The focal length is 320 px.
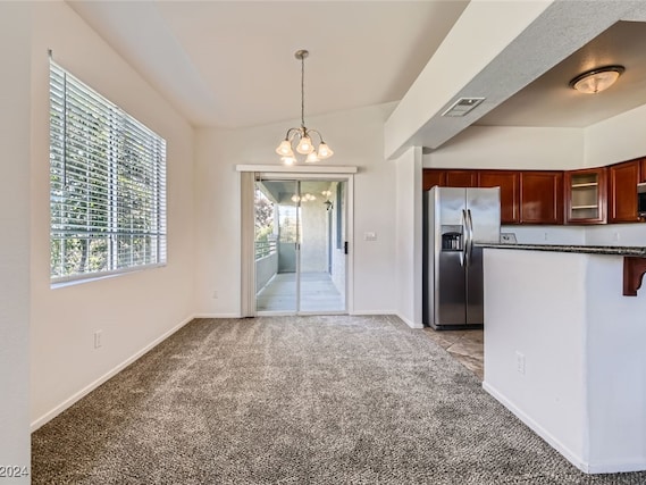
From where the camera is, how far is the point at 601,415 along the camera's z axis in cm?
158

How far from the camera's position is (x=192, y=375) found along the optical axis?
8.80ft

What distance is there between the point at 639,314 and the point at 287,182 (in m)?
4.04

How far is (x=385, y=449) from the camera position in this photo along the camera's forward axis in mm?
1740

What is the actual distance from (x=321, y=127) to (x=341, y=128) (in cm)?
29

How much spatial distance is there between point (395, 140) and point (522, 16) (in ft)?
8.27

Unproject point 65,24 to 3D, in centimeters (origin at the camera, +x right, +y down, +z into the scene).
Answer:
(-174, -147, 217)

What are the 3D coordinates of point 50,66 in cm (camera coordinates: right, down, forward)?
(-175, -113, 206)

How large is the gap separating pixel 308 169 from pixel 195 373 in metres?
2.96

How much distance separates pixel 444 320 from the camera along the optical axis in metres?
4.04

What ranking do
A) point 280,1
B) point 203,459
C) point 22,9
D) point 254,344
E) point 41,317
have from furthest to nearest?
1. point 254,344
2. point 280,1
3. point 41,317
4. point 203,459
5. point 22,9

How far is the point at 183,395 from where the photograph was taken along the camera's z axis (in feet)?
7.64

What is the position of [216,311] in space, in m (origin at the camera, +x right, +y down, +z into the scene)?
(-1.55, 1.01, 4.64)

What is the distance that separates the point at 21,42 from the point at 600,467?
118 inches

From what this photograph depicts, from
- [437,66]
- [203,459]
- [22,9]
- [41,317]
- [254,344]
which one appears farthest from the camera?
[254,344]

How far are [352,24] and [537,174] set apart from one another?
11.5 ft

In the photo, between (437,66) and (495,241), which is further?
(495,241)

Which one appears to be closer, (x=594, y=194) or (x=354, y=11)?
(x=354, y=11)

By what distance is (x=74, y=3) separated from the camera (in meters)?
2.19

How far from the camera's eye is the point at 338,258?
4.97 meters

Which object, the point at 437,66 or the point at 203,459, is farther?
the point at 437,66

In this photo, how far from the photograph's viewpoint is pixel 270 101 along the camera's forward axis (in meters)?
3.97

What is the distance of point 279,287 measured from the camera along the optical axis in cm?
500
